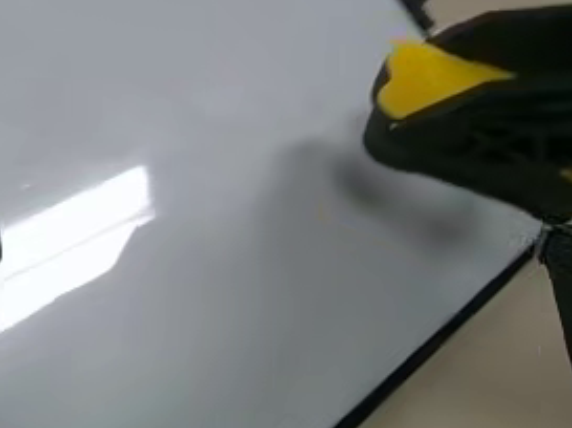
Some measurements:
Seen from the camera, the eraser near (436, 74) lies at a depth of 23.4 centimetres.
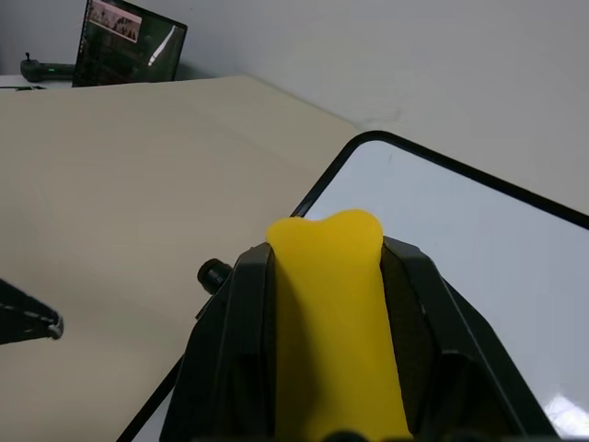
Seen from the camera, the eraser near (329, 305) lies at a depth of 8.9 centimetres.
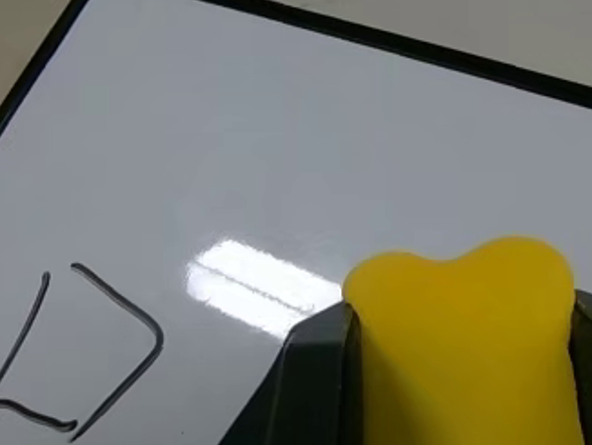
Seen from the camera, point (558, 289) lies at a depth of 9.0 centimetres.
